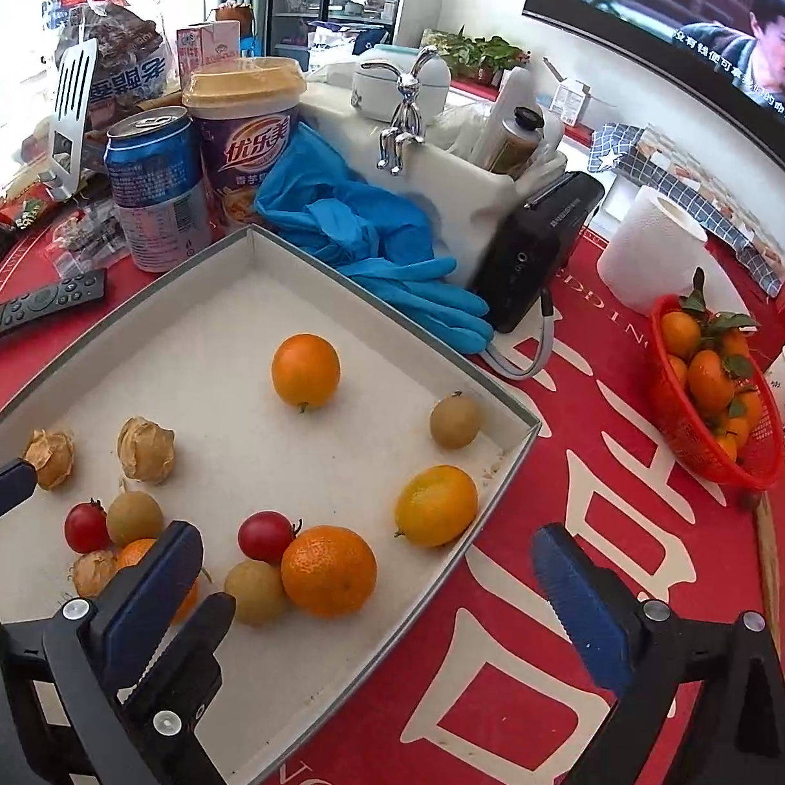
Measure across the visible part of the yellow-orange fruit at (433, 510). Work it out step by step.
True size ≈ 3.7 cm
Edges: (408, 539), (466, 473)
Apparent size = √((466 - 408)² + (539 - 473)²) = 88 px
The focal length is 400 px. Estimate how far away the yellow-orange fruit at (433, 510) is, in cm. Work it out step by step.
Depth = focal length · true size / apparent size = 400 · 3.7 / 88 = 16.8 cm
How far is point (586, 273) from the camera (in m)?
0.319
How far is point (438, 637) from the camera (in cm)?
15.9
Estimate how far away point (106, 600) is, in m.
0.066
